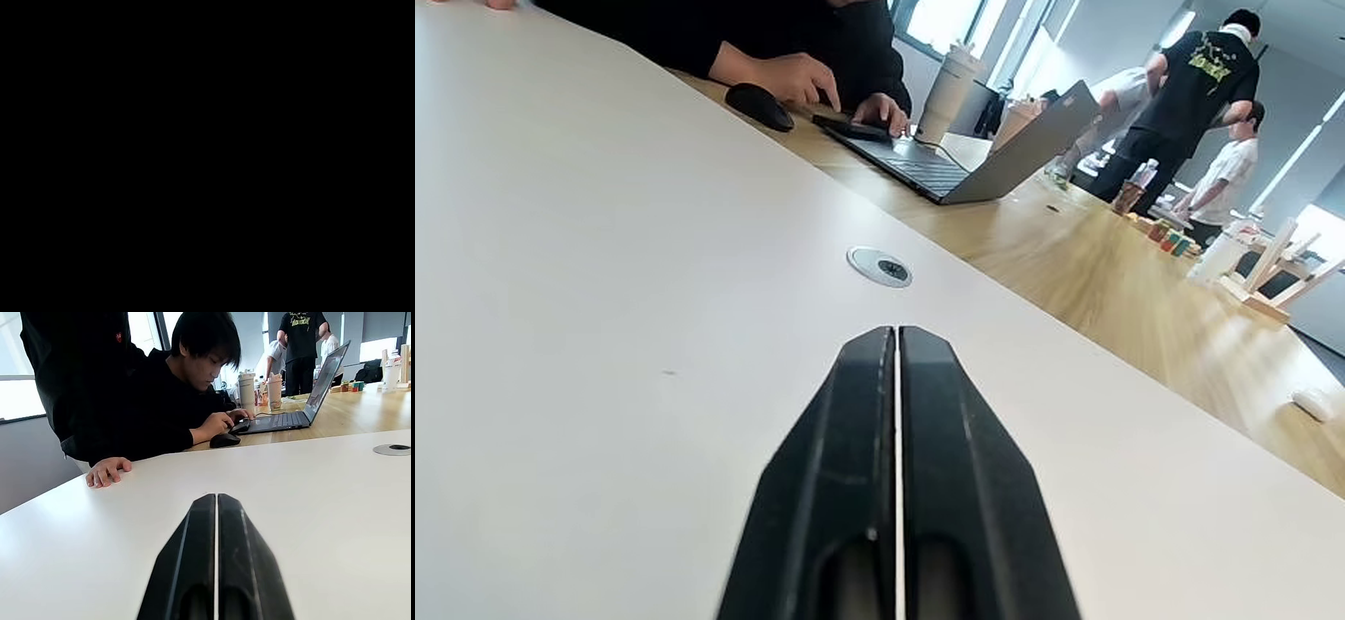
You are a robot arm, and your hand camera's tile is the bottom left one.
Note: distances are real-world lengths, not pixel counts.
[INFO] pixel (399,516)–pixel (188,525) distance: 24.2 cm
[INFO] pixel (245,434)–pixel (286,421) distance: 15.5 cm
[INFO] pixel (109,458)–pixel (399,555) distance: 57.9 cm
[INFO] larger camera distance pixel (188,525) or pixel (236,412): Pixel (236,412)
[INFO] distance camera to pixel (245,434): 68.6 cm
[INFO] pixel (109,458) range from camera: 52.6 cm
